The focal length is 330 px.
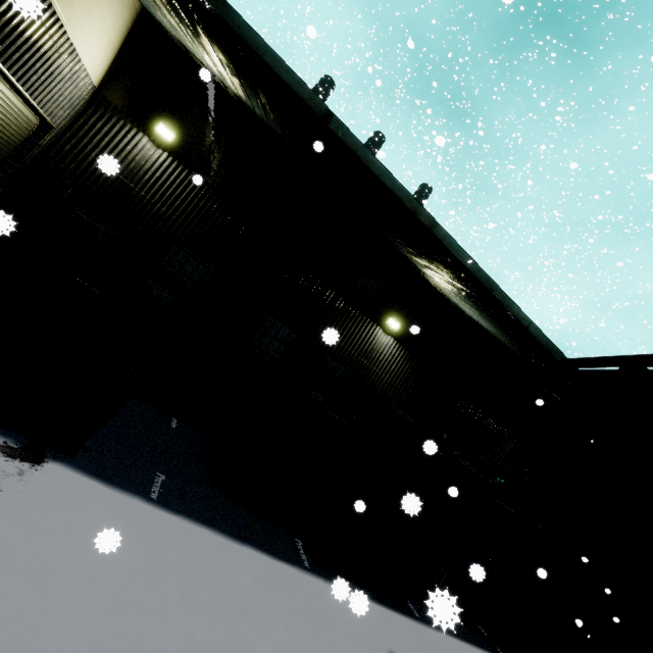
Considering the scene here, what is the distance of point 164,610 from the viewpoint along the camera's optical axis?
290 centimetres

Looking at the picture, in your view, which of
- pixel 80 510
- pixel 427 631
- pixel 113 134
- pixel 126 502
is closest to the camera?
pixel 80 510

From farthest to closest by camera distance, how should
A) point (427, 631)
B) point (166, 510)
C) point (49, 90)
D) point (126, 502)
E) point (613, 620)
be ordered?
point (613, 620) → point (49, 90) → point (427, 631) → point (166, 510) → point (126, 502)

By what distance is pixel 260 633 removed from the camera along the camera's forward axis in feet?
10.9

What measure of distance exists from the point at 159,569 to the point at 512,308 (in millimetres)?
6352

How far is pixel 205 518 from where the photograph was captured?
4473mm

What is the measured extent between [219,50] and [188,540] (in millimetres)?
7280

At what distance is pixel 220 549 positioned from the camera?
411 centimetres

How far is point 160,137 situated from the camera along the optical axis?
920 cm

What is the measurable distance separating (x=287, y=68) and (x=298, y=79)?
0.18 meters

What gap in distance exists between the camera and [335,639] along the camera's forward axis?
3.94 meters

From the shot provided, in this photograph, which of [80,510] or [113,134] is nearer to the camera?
[80,510]

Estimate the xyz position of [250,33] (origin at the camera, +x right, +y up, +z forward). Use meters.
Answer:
(-0.96, 3.69, 4.11)

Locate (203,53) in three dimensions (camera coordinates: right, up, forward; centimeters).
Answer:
(-265, 588, 704)

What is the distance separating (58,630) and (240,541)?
8.22ft

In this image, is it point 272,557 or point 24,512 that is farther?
point 272,557

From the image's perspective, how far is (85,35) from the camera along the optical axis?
721 cm

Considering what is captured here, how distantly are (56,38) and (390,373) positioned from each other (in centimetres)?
1237

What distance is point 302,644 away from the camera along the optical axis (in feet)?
11.6

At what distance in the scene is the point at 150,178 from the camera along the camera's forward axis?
9.19 meters

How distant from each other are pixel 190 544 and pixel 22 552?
1.68 m

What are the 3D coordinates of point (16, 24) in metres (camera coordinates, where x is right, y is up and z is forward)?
(-5.54, 5.40, 5.84)
